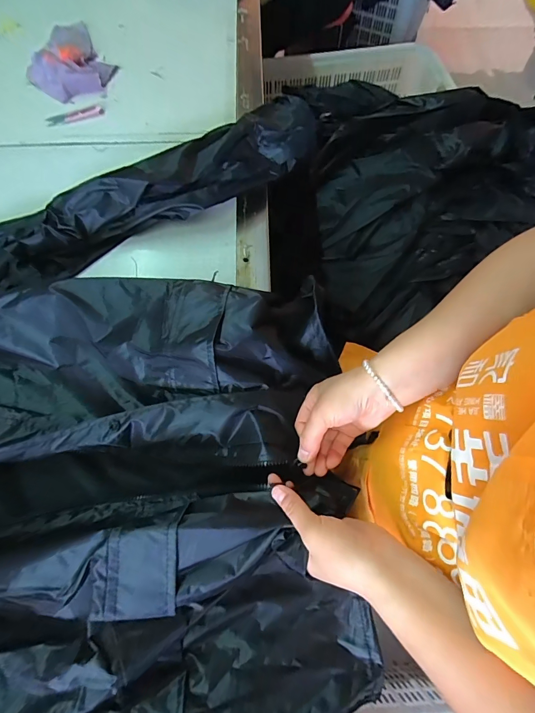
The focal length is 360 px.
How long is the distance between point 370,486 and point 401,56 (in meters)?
1.722

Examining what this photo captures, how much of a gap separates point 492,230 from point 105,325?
31.27 inches

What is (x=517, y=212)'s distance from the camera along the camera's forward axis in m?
0.767

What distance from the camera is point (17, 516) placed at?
389mm

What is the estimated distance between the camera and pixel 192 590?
311 mm

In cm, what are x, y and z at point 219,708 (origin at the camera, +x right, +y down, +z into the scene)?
(-4.5, 33.1, 33.9)

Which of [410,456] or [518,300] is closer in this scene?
[518,300]

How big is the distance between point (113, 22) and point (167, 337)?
1.236 m

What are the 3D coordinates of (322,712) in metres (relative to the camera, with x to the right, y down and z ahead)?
(0.052, 0.338, 0.342)

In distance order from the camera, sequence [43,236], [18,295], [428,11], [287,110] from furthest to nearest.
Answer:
[428,11]
[287,110]
[43,236]
[18,295]

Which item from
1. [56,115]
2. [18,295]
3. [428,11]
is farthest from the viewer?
[428,11]

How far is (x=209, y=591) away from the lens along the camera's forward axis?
312mm

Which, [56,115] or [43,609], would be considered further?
[56,115]

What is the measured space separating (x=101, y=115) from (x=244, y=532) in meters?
0.732

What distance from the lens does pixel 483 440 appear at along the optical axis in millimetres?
230

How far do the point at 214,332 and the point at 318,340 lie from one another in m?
0.132

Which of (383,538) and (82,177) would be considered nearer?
(383,538)

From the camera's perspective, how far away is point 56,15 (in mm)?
1111

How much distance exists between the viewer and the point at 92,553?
30.9 centimetres

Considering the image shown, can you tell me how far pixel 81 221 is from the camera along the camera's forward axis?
515 mm

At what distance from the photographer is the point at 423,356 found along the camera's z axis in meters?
0.319

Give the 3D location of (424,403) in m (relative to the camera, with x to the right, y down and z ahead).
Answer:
(0.149, 0.045, 0.341)

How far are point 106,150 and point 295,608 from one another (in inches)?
29.13
